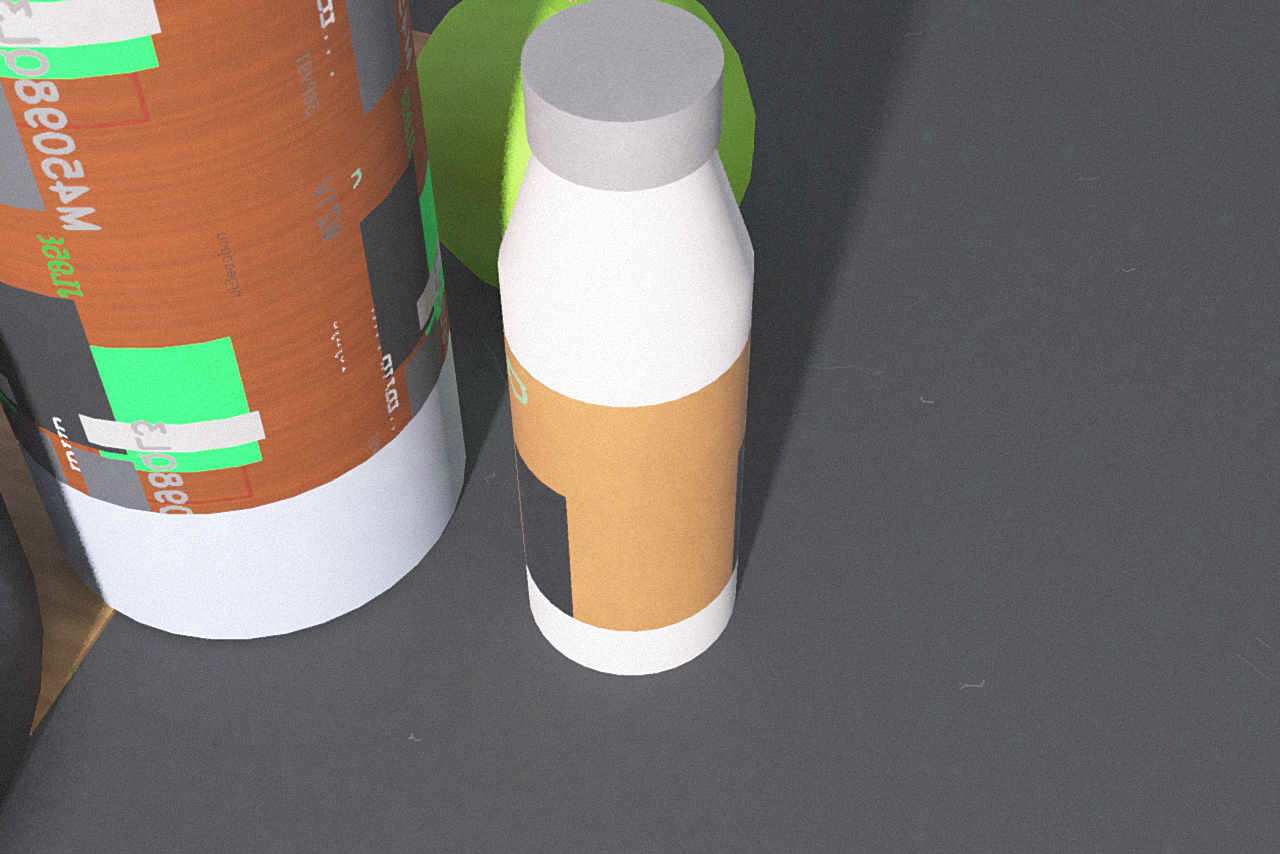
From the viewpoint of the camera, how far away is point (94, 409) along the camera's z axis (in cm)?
30.0

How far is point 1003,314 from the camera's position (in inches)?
16.14

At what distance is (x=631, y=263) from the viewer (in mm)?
268

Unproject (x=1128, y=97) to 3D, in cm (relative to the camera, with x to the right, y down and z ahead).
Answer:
(12.9, -8.7, 46.2)

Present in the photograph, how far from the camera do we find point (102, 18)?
0.240m

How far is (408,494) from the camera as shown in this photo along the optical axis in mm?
346

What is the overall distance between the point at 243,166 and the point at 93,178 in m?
0.022

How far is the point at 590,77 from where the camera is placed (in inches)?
10.09

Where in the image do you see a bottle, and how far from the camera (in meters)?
(627, 337), 0.275 meters

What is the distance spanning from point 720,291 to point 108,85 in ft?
0.316

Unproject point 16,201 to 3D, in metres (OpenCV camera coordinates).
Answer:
(-0.094, -0.034, 0.265)

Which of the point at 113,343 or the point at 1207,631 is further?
the point at 1207,631

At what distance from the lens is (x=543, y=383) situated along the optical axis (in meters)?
0.289

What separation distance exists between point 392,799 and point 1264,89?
297mm

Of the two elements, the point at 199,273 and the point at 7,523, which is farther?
the point at 7,523

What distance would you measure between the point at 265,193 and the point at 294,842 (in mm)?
123

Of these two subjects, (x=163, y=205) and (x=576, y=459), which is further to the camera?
(x=576, y=459)

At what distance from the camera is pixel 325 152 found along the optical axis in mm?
276
